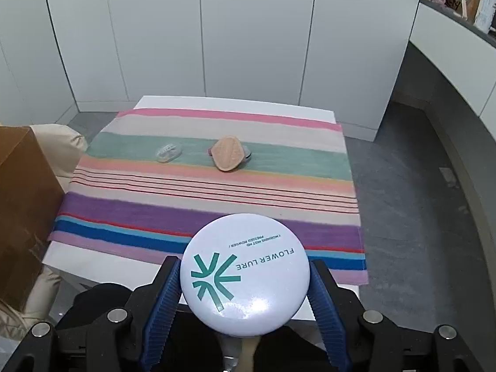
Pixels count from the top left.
In the frame, is the striped cloth at (129, 205) to the right or to the left of the white round compact?
Left.
The white round compact is where the striped cloth at (129, 205) needs to go. Does it have to move closer to the camera or farther from the camera?
Closer.
The striped cloth at (129, 205) stays where it is. Does the white round compact need to move up or down in the image to get there?
Up.
Is the white round compact thinner than 3 inches across?
Yes.
